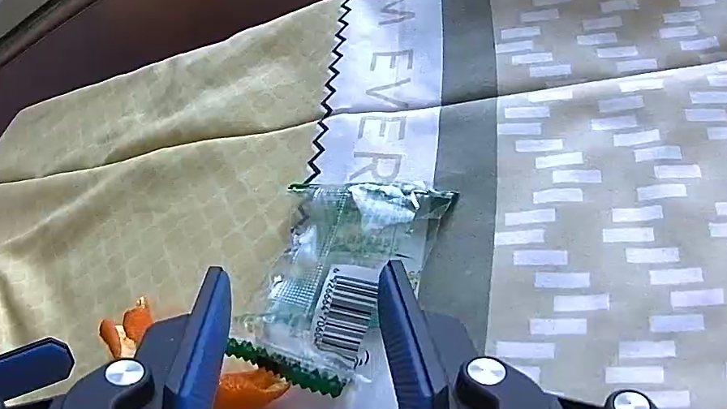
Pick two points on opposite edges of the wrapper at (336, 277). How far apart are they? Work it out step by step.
True size ≈ 6.3 cm
Opposite edges: (292, 382), (377, 184)
Size in pixels = √((377 − 292)² + (382 − 184)²) = 215 px
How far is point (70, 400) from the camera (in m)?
0.070
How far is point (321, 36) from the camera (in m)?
0.239
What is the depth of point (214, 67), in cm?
27.2
